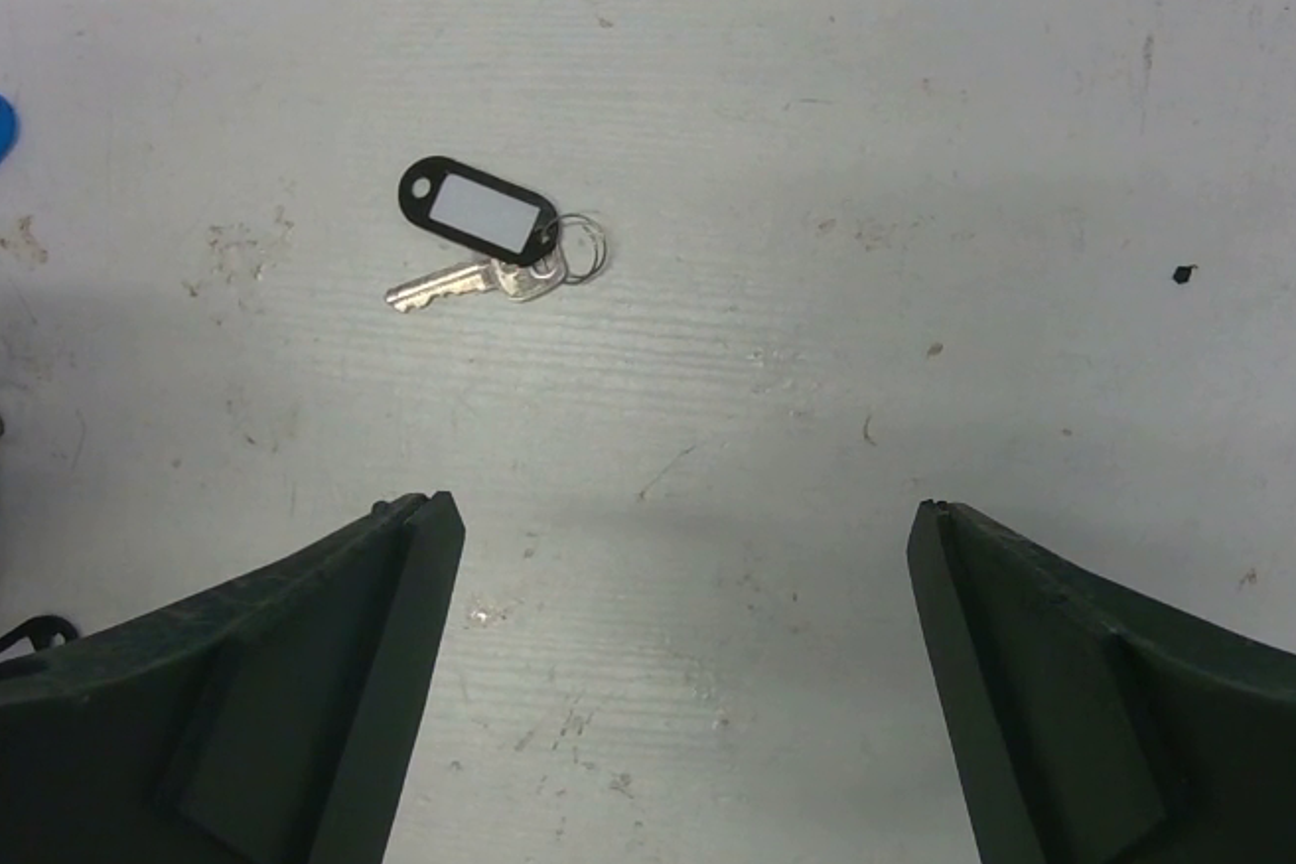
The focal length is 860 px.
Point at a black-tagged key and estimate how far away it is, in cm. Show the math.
Location: (474, 210)
Edge pixels: (400, 179), (554, 241)
Size in the image = sqrt((554 - 400)^2 + (241 - 179)^2) = 166 px
True size ≈ 4.9 cm
Distance from the camera = focal length * true size / size in the image = 860 * 4.9 / 166 = 25.4 cm
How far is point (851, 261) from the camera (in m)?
0.240
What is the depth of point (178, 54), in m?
0.251
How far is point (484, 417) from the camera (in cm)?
24.5
